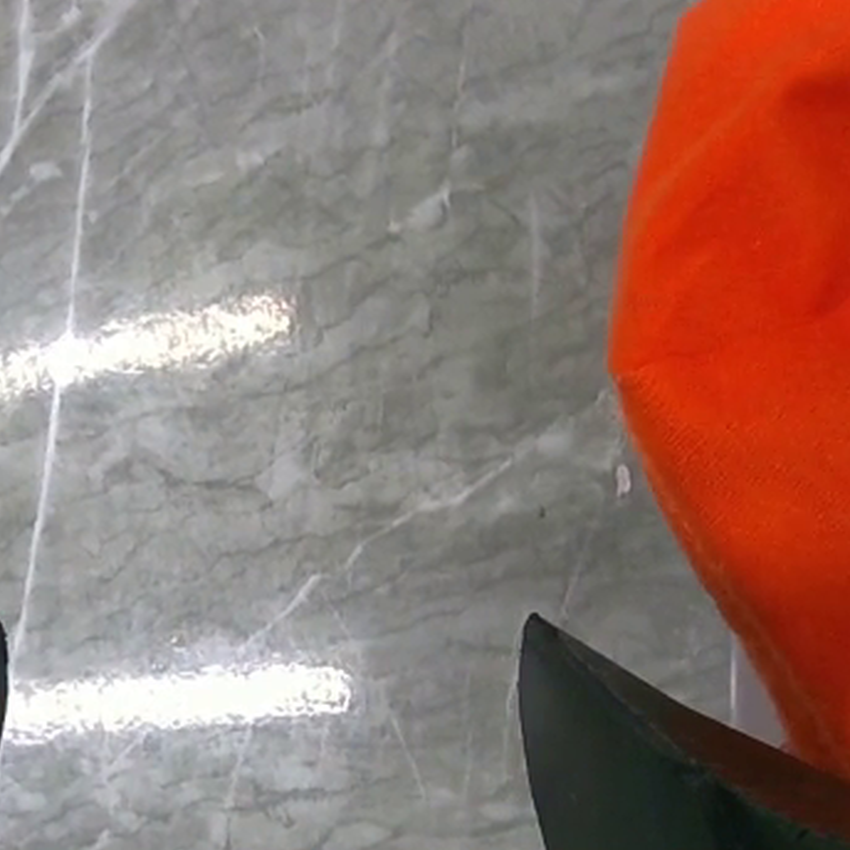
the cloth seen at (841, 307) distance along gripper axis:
0.7 inches
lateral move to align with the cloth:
right: 3.0 inches
